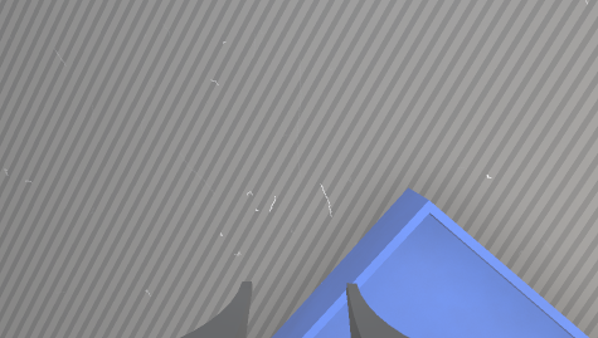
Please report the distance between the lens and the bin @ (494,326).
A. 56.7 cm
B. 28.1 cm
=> B. 28.1 cm
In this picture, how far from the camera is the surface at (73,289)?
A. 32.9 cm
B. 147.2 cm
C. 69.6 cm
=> A. 32.9 cm
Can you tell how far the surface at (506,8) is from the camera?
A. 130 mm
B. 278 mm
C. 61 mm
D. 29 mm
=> B. 278 mm
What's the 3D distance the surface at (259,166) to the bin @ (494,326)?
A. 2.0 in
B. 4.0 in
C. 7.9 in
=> C. 7.9 in
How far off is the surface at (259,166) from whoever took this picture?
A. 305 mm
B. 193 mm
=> A. 305 mm
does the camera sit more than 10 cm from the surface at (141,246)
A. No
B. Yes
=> B. Yes
